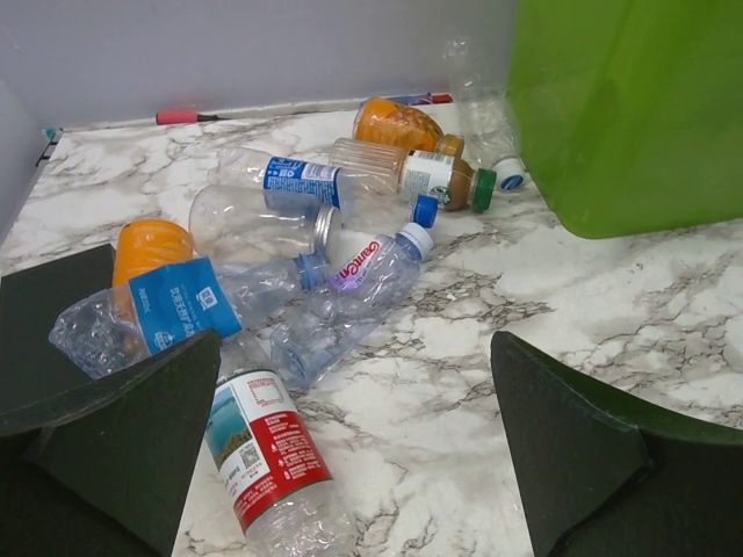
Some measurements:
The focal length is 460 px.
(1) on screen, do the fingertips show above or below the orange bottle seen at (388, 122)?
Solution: below
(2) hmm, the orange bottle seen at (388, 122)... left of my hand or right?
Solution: right
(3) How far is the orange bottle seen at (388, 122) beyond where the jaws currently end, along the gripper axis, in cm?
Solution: 36.0 cm
